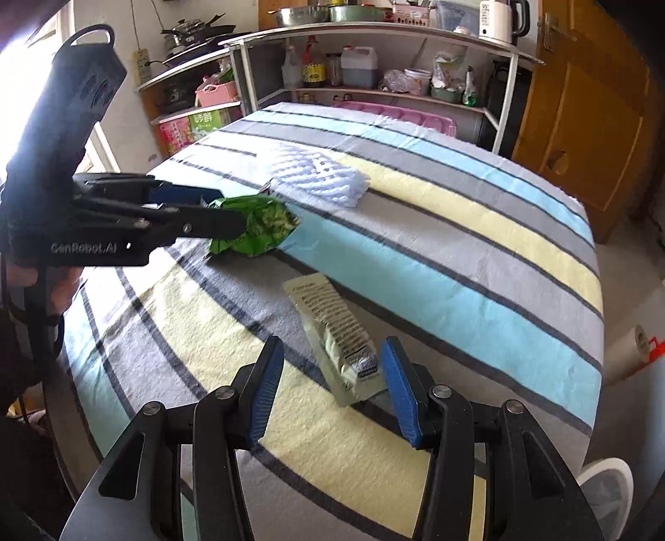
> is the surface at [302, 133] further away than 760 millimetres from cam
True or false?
false
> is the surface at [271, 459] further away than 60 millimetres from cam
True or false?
true
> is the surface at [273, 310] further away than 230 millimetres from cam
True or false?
false
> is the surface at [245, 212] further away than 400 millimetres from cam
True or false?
false
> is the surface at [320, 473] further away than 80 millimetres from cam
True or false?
true
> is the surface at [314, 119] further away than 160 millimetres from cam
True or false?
true
